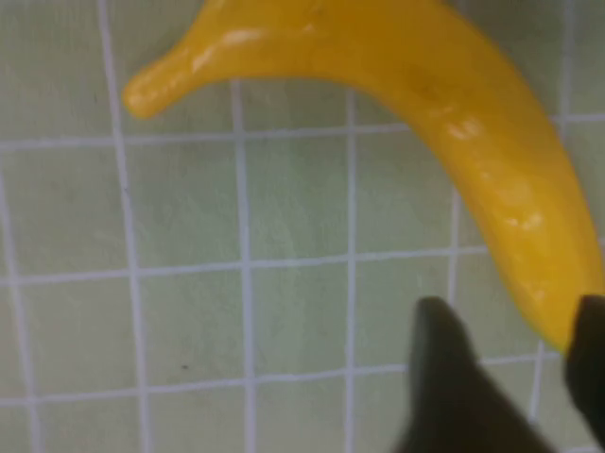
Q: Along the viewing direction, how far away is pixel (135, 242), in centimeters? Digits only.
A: 21.5
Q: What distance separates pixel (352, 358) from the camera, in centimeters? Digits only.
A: 24.6
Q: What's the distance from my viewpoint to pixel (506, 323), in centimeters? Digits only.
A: 25.6
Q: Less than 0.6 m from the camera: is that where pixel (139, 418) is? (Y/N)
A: Y.
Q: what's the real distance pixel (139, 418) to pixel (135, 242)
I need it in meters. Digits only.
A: 0.075
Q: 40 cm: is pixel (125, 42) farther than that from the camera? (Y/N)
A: N.
